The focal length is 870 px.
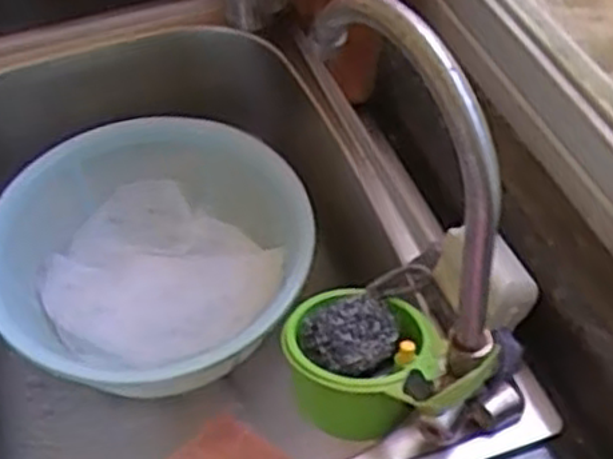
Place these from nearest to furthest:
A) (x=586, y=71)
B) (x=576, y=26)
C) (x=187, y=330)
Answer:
(x=586, y=71)
(x=576, y=26)
(x=187, y=330)

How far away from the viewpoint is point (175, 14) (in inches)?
35.63

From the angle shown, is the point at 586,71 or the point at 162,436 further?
the point at 162,436

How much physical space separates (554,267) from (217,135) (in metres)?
0.44

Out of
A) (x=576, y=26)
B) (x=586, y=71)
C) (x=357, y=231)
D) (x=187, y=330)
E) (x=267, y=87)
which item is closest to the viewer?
(x=586, y=71)

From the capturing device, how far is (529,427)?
23.04 inches

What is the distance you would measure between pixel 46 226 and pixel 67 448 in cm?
22.3

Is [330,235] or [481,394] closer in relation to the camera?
[481,394]

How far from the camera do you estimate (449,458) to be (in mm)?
574

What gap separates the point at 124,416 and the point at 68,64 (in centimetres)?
37.7

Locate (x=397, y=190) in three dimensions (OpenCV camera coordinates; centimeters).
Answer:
(8.3, -3.6, 80.0)

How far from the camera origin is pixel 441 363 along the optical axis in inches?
24.01

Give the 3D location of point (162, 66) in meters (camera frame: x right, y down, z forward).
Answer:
(-0.157, -0.178, 0.942)

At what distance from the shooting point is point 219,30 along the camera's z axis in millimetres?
922

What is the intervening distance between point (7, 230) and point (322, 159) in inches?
15.28

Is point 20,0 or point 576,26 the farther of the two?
point 20,0

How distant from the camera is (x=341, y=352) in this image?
616 mm

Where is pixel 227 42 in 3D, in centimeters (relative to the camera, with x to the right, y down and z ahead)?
(-8.4, -20.1, 92.9)

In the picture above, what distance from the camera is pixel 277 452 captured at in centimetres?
77.2

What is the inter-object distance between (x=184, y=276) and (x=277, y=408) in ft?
0.56

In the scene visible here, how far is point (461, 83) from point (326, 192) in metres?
0.66

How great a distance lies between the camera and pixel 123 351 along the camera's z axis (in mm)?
839

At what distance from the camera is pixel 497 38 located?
2.051ft
